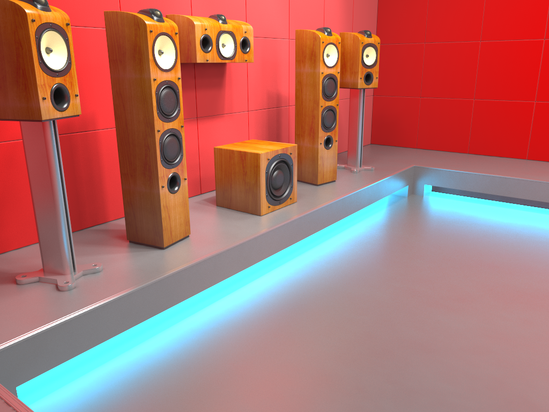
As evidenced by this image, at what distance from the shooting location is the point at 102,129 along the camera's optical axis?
248 cm

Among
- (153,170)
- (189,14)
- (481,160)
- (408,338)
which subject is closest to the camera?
(408,338)

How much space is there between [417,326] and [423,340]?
0.10 meters

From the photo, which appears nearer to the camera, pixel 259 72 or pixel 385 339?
pixel 385 339

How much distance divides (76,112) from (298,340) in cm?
124

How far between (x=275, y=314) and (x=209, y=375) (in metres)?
0.49

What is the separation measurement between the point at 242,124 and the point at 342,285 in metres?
1.48

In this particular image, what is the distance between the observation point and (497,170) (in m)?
3.78

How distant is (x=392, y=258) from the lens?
8.93 ft

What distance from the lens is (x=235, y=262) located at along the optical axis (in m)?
2.28

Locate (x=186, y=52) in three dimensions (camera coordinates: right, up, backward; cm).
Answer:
(-49, 85, -264)

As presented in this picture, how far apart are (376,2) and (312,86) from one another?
199 centimetres

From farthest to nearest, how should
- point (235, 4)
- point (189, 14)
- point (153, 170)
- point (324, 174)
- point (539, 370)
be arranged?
1. point (324, 174)
2. point (235, 4)
3. point (189, 14)
4. point (153, 170)
5. point (539, 370)

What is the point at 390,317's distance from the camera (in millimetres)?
2097

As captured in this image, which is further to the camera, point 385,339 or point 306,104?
point 306,104

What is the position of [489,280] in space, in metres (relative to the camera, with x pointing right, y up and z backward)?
(1.10, -0.38, -2.45)

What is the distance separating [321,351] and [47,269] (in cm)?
114

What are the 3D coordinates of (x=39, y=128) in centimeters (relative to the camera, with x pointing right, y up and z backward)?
(-85, 28, -173)

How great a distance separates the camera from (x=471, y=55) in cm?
425

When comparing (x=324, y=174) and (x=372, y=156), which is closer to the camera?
(x=324, y=174)

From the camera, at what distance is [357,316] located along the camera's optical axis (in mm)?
2102

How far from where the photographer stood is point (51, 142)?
1.75 m

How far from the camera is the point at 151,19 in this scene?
1981 millimetres
